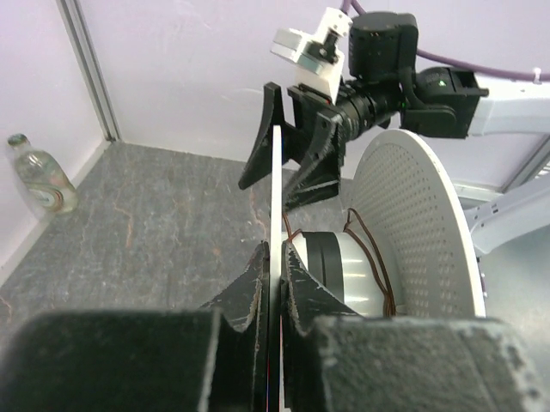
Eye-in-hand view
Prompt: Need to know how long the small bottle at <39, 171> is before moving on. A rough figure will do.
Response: 7 in end to end.

